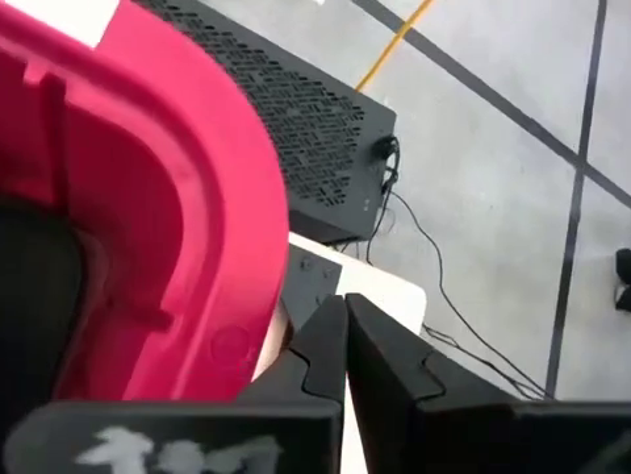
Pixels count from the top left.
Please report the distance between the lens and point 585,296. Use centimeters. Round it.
197
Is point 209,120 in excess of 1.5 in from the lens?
Yes.
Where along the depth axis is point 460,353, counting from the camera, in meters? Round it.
1.54
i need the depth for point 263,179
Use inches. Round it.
4
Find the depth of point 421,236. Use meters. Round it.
1.50
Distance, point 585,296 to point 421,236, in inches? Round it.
40
